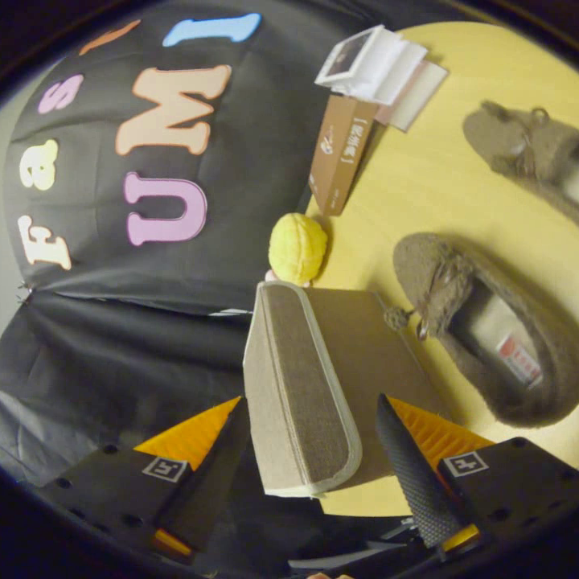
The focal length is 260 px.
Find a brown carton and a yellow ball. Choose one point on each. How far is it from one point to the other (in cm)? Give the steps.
Brown carton: at (341, 153), depth ~ 40.2 cm
Yellow ball: at (297, 248), depth ~ 52.9 cm
Offset in the image plane ~ 19.7 cm
Depth offset = 52.9 - 40.2 = 12.7 cm
Straight-line distance = sqrt(offset in the image plane**2 + depth offset**2) = sqrt(19.7**2 + 12.7**2) = 23.4 cm
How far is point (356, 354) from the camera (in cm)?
25.8
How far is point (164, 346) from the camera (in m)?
0.92
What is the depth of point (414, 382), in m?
0.25
